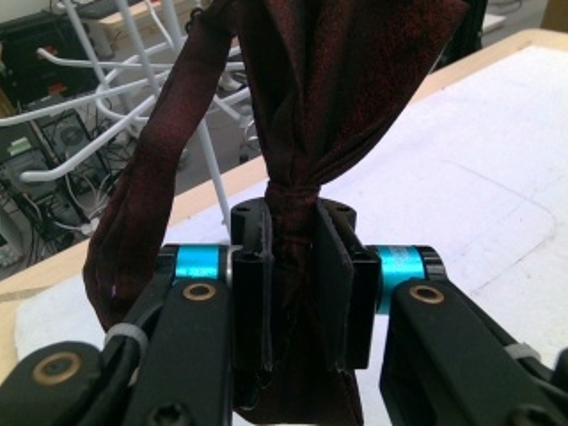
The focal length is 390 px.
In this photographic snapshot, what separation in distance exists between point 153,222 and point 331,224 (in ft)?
0.153

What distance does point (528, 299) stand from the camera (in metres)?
0.309

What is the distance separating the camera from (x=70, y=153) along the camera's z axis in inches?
57.45

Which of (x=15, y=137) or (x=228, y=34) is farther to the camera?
(x=15, y=137)

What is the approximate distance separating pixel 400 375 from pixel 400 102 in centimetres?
5.8

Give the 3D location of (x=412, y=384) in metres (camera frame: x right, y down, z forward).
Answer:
(0.022, 0.030, 0.069)

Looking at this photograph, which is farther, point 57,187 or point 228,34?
point 57,187

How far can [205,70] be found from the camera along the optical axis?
94 mm

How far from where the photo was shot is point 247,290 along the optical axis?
80 millimetres

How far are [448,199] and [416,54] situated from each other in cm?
34.4

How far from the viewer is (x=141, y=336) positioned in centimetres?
6.4

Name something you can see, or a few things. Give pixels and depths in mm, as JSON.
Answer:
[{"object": "dark red cloth", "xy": [320, 107], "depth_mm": 88}]

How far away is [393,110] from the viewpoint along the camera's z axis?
9.1 centimetres

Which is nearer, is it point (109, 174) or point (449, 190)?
point (449, 190)

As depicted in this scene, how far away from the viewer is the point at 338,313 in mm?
82

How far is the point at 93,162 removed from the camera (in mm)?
1565

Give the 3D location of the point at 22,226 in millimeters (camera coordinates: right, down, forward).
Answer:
(-1007, 51, 1397)

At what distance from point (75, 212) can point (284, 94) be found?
1.529 m
